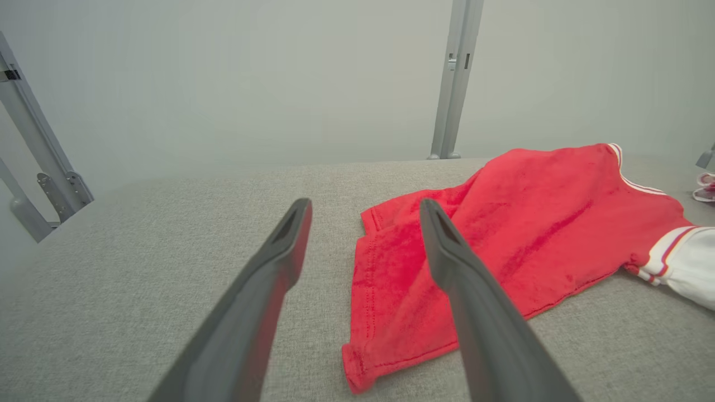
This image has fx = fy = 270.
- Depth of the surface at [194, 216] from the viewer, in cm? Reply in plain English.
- In camera coordinates, the surface at [194, 216] has a depth of 31.5 centimetres.
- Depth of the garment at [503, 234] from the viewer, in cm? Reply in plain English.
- In camera coordinates, the garment at [503, 234] has a depth of 25.5 centimetres.
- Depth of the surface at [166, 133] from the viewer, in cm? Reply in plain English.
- In camera coordinates, the surface at [166, 133] has a depth of 66.6 centimetres.
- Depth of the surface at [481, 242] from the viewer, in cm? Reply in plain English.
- In camera coordinates, the surface at [481, 242] has a depth of 24.6 centimetres.
